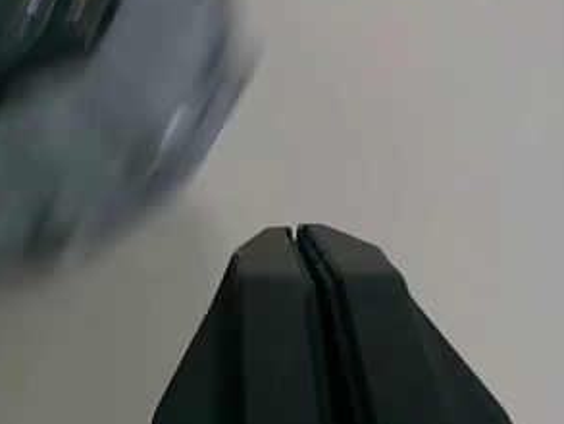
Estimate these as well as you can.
Can you see whether the spot at pixel [324, 407] or the spot at pixel [274, 239] is farther from the camera?
=> Probably the spot at pixel [274, 239].
Range to the spot at pixel [360, 357]?
=> About 0.068 m.
What's the distance to the spot at pixel [287, 297] from the camera position?
=> That's 0.074 m.
Estimate the camera's range to the spot at pixel [289, 338].
=> Approximately 0.069 m.
